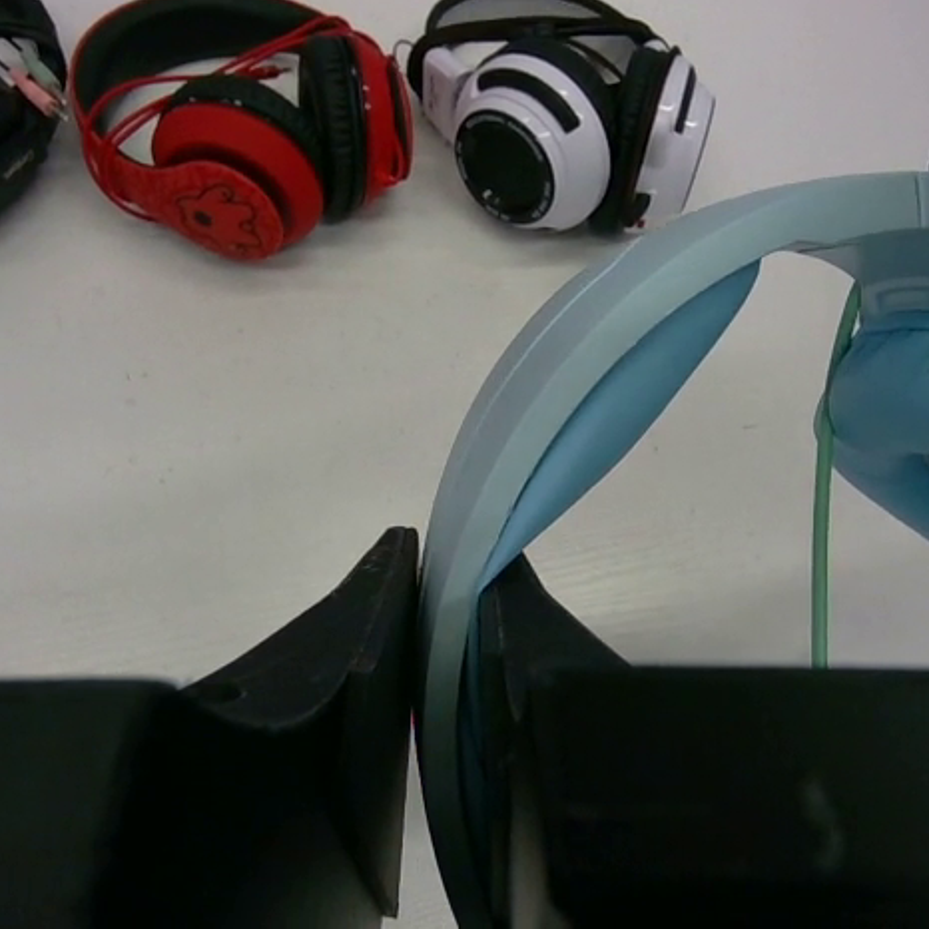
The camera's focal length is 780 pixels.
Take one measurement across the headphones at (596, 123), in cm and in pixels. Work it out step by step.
Actual span: about 18.0 cm
Edge pixels: (408, 63), (699, 157)
Span in the image = sqrt((699 - 408)^2 + (157 - 63)^2) = 306 px
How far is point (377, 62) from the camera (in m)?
0.390
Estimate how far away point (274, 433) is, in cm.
38.8
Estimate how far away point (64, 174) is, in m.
0.420
